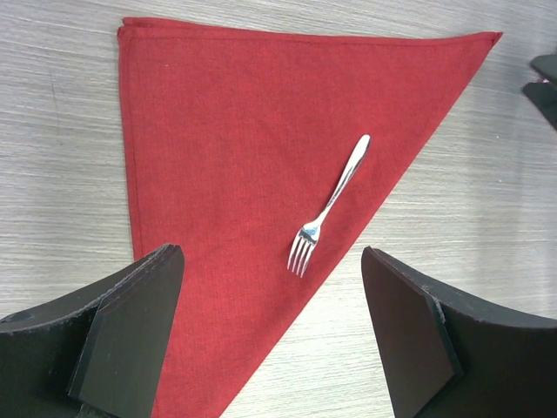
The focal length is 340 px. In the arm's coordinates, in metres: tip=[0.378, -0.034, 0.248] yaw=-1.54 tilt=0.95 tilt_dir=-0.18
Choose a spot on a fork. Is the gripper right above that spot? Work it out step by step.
Fork: at (306, 239)
Going straight down, the gripper lands at: (212, 236)
Offset right in the picture: about 0.108 m
Offset up in the picture: about -0.003 m
Picture right, in the arm's axes = (cos(yaw), sin(yaw)) = (cos(-1.54), sin(-1.54)) = (0.031, -1.000)
Picture up, in the arm's axes = (-sin(yaw), cos(yaw)) = (1.000, 0.031)
Move = offset right * picture right + offset up * picture up = 0.108 * (0.031, -1.000) + (-0.003) * (1.000, 0.031) = (0.000, -0.108) m
Goal = tip + move = (0.378, -0.034) + (0.000, -0.108) = (0.378, -0.142) m
Distance to move = sqrt(0.000^2 + (-0.108)^2) = 0.108 m
Lined up (within 0.02 m)? 0.108 >= 0.02, so no
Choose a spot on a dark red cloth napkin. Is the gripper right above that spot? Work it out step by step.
Dark red cloth napkin: at (246, 121)
Going straight down, the gripper lands at: (212, 236)
Offset right in the picture: about 0.035 m
Offset up in the picture: about 0.128 m
Picture right, in the arm's axes = (cos(yaw), sin(yaw)) = (cos(-1.54), sin(-1.54)) = (0.031, -1.000)
Picture up, in the arm's axes = (-sin(yaw), cos(yaw)) = (1.000, 0.031)
Move = offset right * picture right + offset up * picture up = 0.035 * (0.031, -1.000) + 0.128 * (1.000, 0.031) = (0.129, -0.031) m
Goal = tip + move = (0.378, -0.034) + (0.129, -0.031) = (0.507, -0.065) m
Distance to move = sqrt(0.129^2 + (-0.031)^2) = 0.133 m
Lined up (within 0.02 m)? 0.133 >= 0.02, so no
